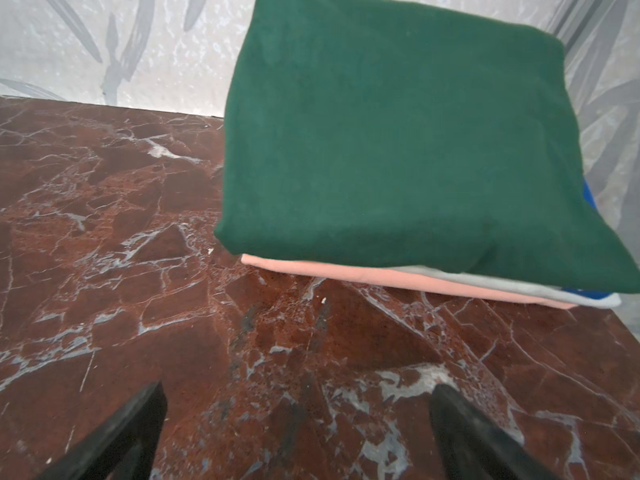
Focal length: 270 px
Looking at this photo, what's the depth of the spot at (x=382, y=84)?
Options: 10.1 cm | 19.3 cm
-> 19.3 cm
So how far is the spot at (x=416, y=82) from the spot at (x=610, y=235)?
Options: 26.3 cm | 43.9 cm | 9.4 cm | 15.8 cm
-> 15.8 cm
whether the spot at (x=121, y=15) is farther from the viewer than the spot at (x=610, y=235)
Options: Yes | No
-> Yes
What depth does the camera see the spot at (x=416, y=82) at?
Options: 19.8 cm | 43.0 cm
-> 19.8 cm
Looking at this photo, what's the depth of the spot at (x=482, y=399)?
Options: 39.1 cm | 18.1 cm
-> 18.1 cm
